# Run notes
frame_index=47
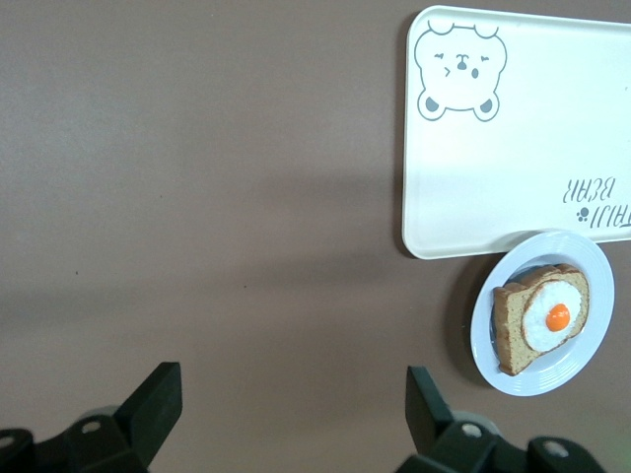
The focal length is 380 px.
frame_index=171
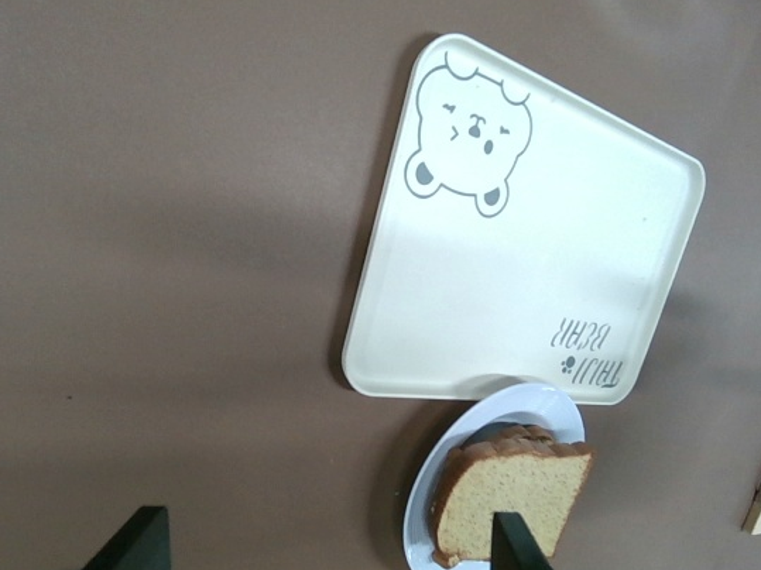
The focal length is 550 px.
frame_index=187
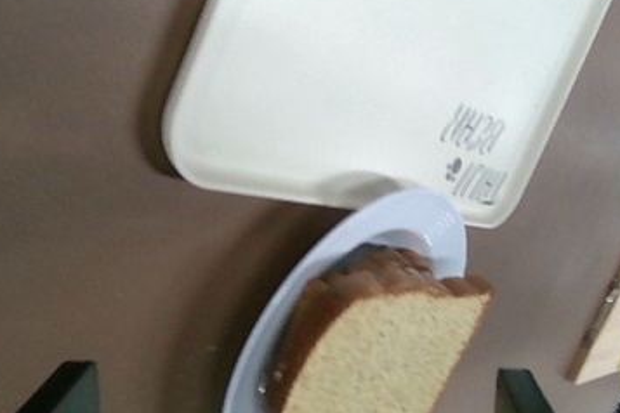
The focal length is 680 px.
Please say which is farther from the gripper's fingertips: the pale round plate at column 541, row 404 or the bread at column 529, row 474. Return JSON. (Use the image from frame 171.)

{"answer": "pale round plate"}

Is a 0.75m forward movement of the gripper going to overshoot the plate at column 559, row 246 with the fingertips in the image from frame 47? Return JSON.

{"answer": true}

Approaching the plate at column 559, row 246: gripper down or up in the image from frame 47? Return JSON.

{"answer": "up"}

